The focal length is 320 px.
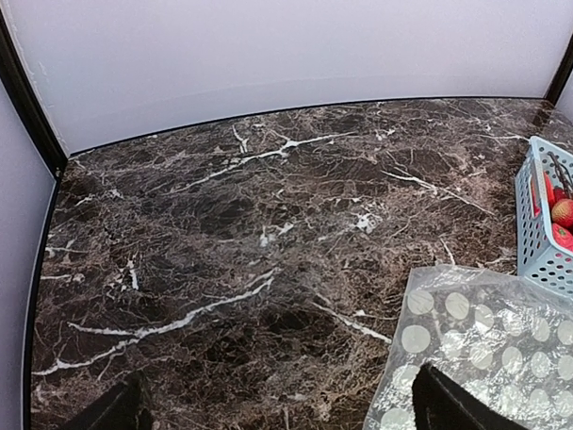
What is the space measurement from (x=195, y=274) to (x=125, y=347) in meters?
0.105

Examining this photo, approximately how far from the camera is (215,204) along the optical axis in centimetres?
38.2

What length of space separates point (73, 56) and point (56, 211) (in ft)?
0.754

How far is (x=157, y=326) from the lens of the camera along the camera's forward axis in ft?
0.930

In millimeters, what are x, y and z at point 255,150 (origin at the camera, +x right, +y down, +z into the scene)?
(-43, -90, 444)

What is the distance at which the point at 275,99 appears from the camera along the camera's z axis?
0.520 metres

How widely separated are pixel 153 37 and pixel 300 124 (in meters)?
0.259

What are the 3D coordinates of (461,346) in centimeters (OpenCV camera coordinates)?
(17.2, 12.7, 26.7)

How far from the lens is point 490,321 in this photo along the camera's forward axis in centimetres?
28.4

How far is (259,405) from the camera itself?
9.50 inches

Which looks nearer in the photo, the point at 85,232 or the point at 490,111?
the point at 85,232

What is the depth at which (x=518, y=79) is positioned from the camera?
0.604 metres

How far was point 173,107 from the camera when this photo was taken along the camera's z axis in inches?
19.00

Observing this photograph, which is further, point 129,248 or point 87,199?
point 87,199

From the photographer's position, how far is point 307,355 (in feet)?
0.889

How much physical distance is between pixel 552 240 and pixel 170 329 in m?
0.390

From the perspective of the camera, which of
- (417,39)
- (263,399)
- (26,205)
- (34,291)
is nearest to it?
(263,399)
